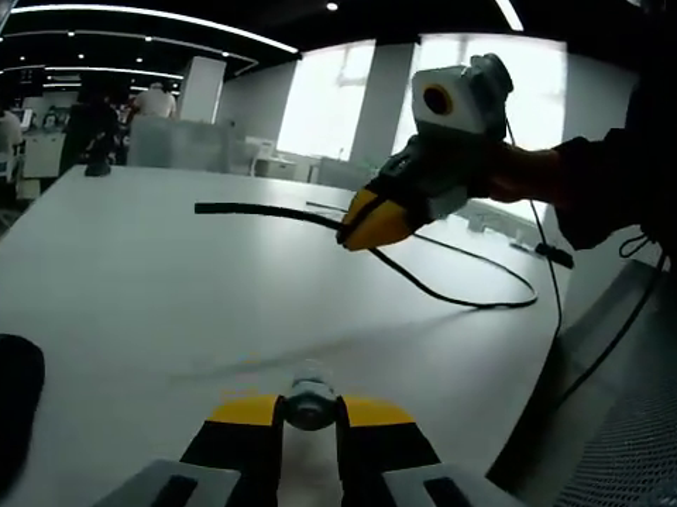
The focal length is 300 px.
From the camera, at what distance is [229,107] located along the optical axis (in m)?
5.886

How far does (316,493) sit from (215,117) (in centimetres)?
724.1

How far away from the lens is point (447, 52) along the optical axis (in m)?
2.549

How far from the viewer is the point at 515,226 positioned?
2.236 metres

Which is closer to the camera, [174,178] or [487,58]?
[487,58]

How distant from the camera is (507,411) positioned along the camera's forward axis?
0.602ft

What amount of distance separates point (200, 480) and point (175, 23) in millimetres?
6073

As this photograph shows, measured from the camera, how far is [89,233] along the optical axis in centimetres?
28.4

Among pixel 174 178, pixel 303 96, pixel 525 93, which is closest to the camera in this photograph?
pixel 174 178

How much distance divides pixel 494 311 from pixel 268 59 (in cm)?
600.8

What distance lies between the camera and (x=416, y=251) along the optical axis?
61.9 cm

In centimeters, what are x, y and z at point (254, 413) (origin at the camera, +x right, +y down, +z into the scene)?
(-2.6, 5.2, 8.4)

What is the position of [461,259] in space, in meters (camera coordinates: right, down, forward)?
(0.300, 0.014, 0.680)

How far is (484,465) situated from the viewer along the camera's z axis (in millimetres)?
132

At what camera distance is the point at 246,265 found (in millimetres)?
330

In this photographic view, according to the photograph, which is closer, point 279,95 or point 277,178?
point 277,178

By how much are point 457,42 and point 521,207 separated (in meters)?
1.885

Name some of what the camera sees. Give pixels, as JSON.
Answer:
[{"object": "cable gland", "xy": [310, 393]}]
